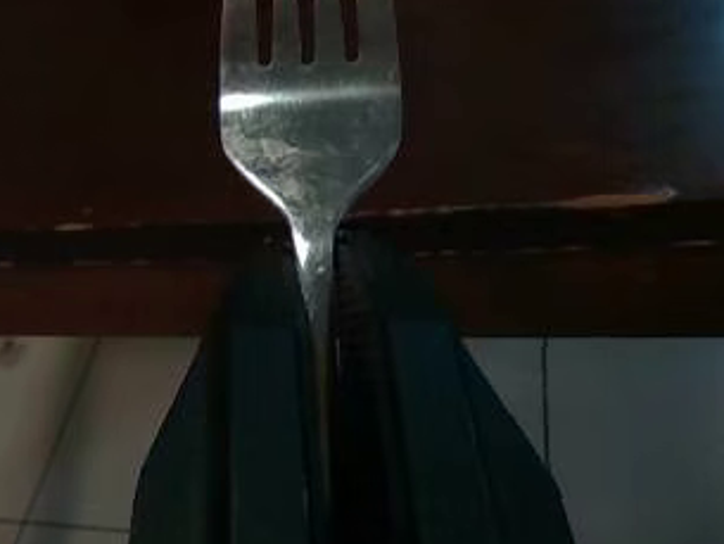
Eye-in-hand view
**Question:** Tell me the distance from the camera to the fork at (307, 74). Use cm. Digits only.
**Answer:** 12.1

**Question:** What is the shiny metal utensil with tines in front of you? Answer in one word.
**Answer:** Fork

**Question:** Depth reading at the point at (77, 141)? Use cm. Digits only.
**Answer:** 31.9

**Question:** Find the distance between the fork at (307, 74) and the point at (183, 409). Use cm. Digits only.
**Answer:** 5.4

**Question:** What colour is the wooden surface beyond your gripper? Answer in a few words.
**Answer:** Dark reddish brown

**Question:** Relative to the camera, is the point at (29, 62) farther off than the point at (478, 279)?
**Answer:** yes

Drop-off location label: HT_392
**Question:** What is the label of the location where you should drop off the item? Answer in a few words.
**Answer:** HT_392

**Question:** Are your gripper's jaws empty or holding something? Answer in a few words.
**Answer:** Holding something

